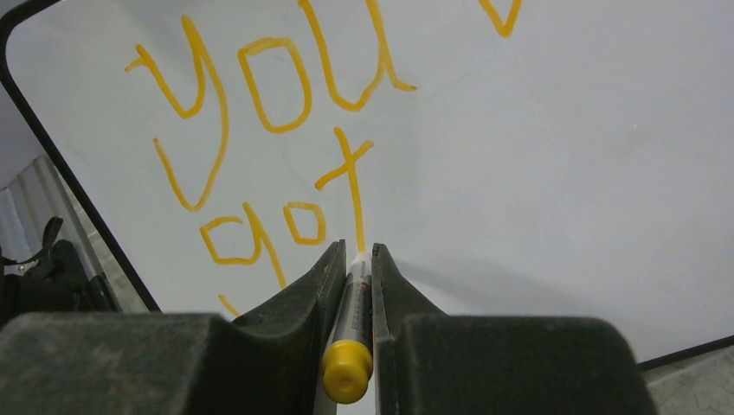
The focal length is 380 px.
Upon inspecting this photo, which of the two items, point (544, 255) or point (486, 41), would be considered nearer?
point (486, 41)

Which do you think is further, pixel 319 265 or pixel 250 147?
pixel 250 147

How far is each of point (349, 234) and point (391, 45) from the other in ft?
0.307

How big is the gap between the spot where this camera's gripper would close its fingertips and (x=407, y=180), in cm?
5.2

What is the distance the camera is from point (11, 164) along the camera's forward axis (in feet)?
1.781

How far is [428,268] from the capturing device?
197 millimetres

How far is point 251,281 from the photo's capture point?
0.675 ft

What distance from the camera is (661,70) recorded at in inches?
6.39

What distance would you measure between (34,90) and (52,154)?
3.1cm

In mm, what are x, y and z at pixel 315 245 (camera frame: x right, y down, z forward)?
(-31, 21, 198)

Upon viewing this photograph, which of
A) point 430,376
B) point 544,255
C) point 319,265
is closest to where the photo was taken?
point 430,376

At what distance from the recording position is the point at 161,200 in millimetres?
194

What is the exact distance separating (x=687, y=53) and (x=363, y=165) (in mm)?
150

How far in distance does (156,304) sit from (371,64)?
17.9 cm

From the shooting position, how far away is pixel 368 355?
77 mm

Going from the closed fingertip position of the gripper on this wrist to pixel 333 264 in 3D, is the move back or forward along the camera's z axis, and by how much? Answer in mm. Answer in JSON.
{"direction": "back", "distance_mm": 30}

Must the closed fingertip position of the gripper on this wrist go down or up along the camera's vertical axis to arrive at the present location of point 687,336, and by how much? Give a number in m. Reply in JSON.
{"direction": "down", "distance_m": 0.051}

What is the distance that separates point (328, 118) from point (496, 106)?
79 mm

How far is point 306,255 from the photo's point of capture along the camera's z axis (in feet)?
0.654

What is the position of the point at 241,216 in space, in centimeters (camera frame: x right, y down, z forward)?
(-6.9, 0.6, 19.5)

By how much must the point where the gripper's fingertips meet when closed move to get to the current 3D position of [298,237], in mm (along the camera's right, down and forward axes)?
(-34, -2, 47)

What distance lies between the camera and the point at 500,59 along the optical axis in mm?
168

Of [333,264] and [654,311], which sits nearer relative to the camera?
[333,264]

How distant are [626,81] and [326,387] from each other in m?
0.177

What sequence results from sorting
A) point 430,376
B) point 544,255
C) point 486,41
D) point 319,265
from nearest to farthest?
point 430,376 → point 319,265 → point 486,41 → point 544,255

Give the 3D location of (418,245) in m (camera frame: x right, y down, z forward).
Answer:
(0.023, 0.020, 0.194)

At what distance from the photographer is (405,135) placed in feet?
0.588
